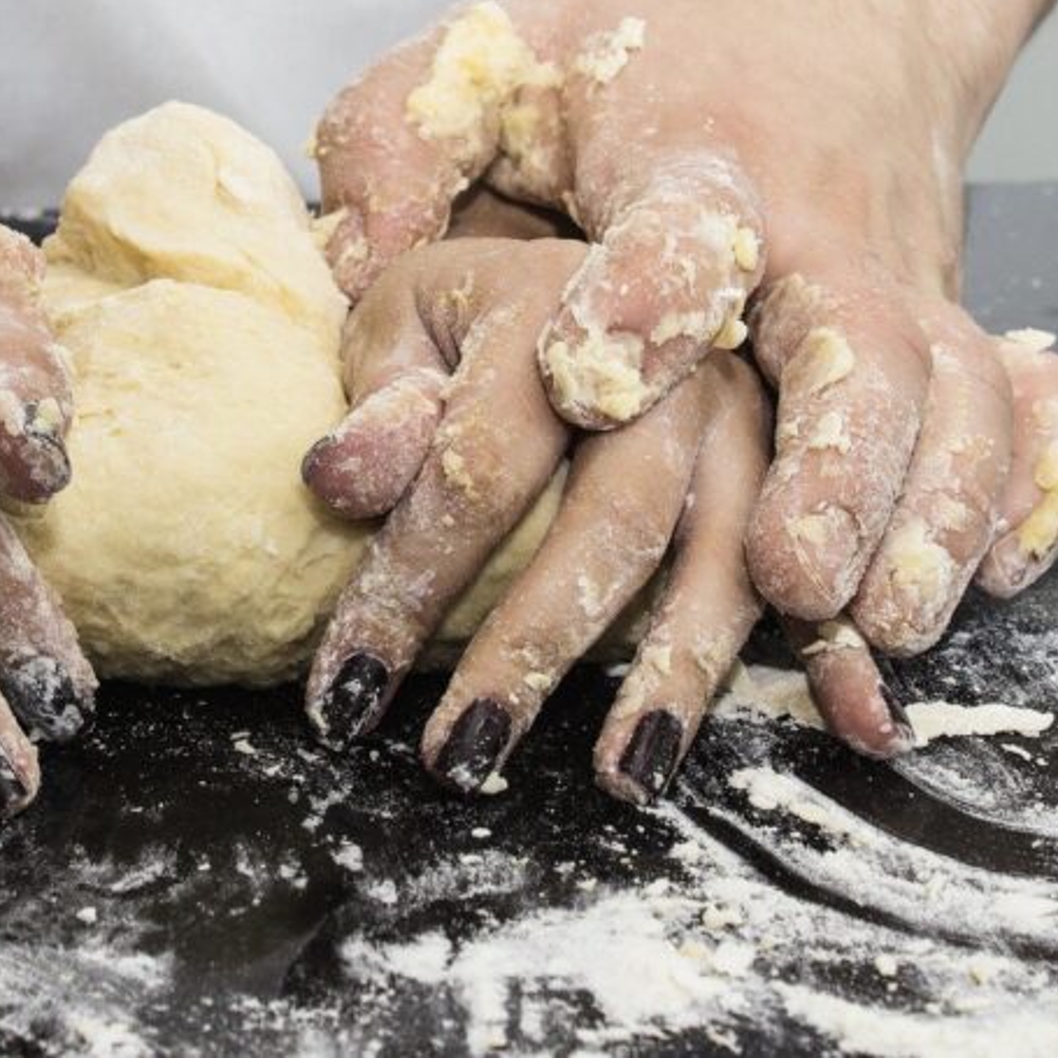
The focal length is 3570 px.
Comparing how far the point at [17, 66] and the point at [828, 756] are from the camera, the farther is the point at [17, 66].
The point at [766, 684] appears at a camera distance of 84.9 centimetres.
The dough ball at [203, 415] sits 86.3 centimetres from the camera.
As the crow flies, the dough ball at [203, 415] to the point at [122, 580] is 4.8 centimetres.
Measured in 3D, the distance from the point at [17, 66] to the point at [828, 756] is 42.9 centimetres.
Measured from the camera, the point at [122, 580] is 84.1 centimetres away.
